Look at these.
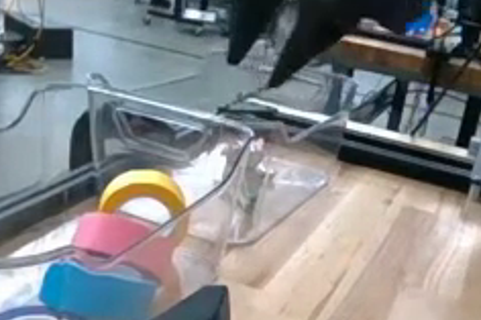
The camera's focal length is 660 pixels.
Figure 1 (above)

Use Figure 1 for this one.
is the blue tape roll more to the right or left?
left
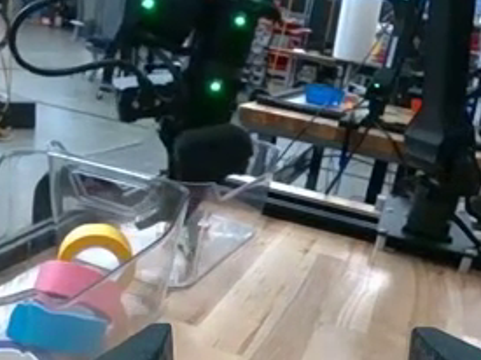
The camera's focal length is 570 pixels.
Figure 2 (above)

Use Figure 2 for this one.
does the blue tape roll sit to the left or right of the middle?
left
